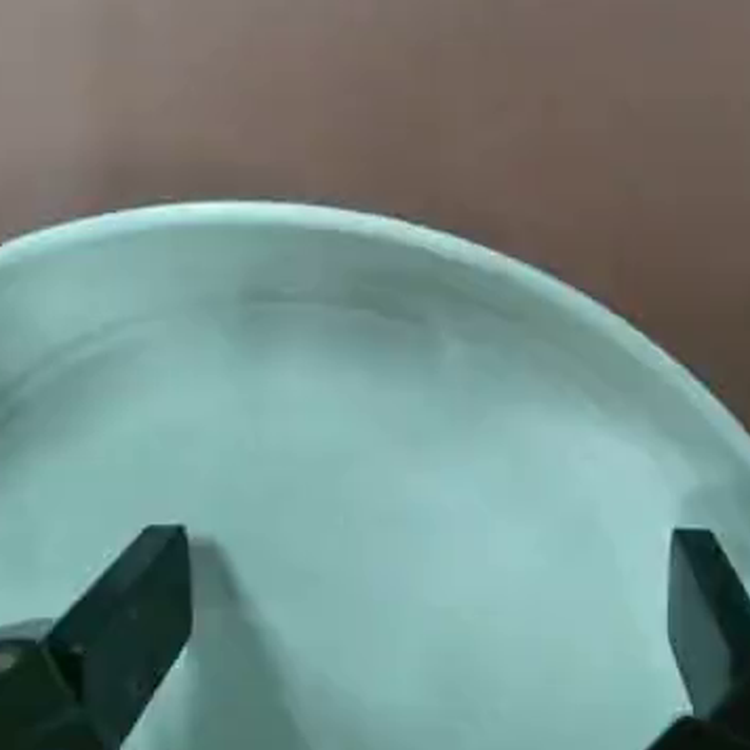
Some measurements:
> End effector frame, image vertical: up or down toward the pale green plate located at (428, 464)?
1. up
2. down
1.
